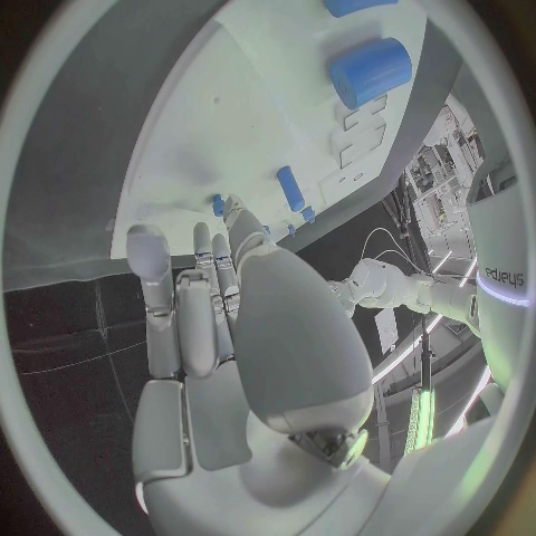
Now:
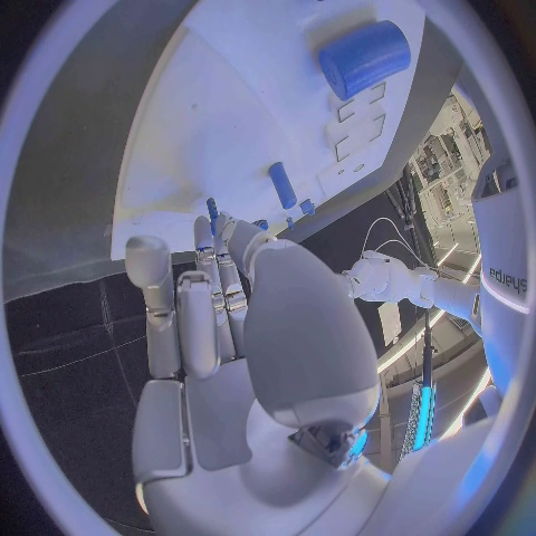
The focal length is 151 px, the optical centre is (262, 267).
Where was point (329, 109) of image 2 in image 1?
[335, 119]
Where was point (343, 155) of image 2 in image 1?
[346, 163]
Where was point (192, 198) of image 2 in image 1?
[200, 195]
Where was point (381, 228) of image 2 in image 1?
[378, 238]
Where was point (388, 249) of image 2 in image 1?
[384, 258]
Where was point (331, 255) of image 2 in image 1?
[328, 264]
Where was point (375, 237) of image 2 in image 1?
[373, 246]
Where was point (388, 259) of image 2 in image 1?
[385, 265]
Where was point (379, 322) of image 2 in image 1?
[375, 330]
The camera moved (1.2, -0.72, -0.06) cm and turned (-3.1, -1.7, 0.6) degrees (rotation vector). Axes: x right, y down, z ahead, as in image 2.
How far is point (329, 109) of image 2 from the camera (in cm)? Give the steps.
In image 1: (335, 119)
Lens distortion: too large to triangulate
Estimated depth ≈ 10.2 cm
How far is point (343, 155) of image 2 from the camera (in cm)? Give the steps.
In image 1: (346, 163)
Lens distortion: too large to triangulate
Estimated depth ≈ 15.0 cm
